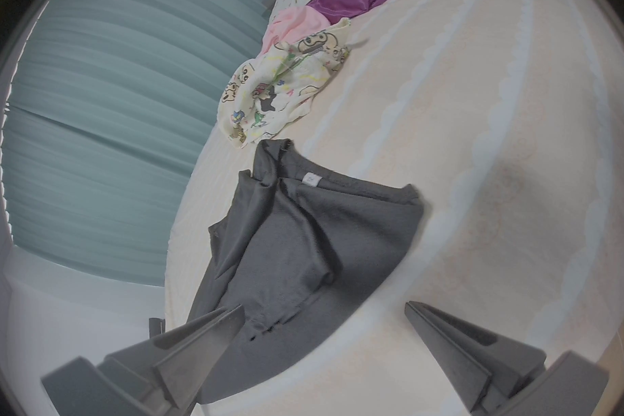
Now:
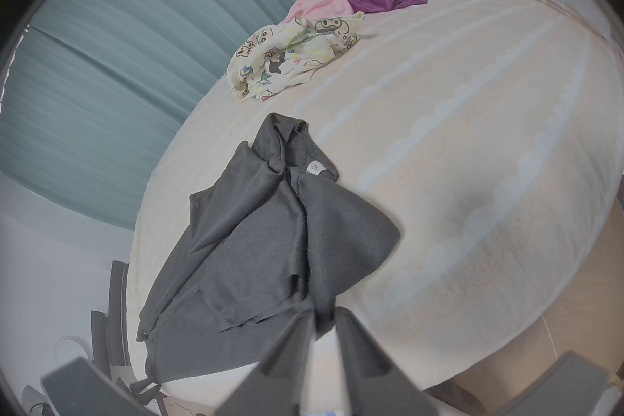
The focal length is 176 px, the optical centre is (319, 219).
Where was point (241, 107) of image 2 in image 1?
[242, 154]
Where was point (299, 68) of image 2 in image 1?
[295, 99]
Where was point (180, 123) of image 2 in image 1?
[187, 176]
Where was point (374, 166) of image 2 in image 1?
[439, 219]
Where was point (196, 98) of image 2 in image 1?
[197, 150]
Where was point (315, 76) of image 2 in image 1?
[315, 104]
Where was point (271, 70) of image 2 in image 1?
[264, 109]
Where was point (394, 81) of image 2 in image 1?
[419, 91]
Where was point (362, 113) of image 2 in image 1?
[396, 143]
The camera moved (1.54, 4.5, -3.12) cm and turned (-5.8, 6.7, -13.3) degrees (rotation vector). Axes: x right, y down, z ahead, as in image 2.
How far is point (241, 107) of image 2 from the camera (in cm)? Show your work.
In image 1: (242, 154)
Lens distortion: too large to triangulate
Depth ≈ 33.0 cm
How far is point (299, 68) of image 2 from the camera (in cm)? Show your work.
In image 1: (295, 99)
Lens distortion: too large to triangulate
Depth ≈ 21.6 cm
